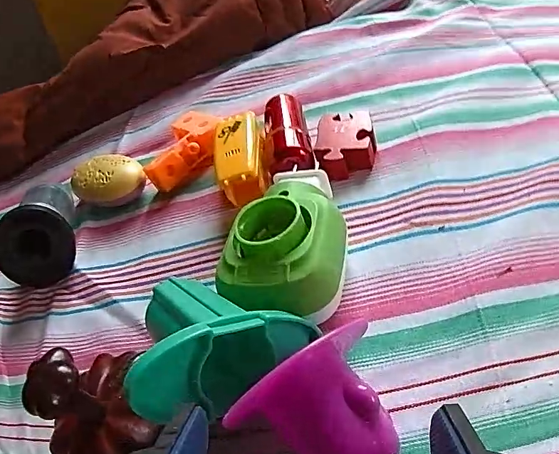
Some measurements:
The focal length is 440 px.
camera-to-spot at pixel (264, 235) distance: 7.2 inches.
the spot at pixel (189, 92) compared to the spot at pixel (284, 133), nearer: The spot at pixel (284, 133).
the spot at pixel (33, 206) camera depth: 9.5 inches.
the spot at pixel (538, 153) to the spot at pixel (33, 206) straight line: 11.5 inches.
